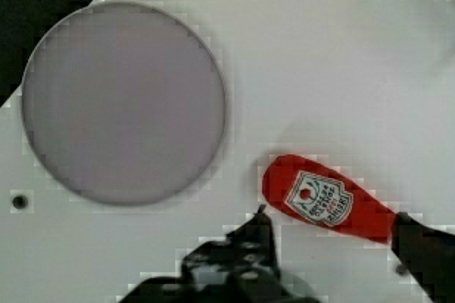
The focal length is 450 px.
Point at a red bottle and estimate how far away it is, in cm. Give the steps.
Pixel: (329, 202)
Opposite edges: (318, 226), (339, 174)
Size in the image = √((339 − 318)² + (226 − 174)²) = 56 px
True size ≈ 6.4 cm
Distance = focal length × true size / size in the image = 450 × 6.4 / 56 = 51.4 cm
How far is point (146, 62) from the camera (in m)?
0.51
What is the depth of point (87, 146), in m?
0.52
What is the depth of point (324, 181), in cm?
51.8
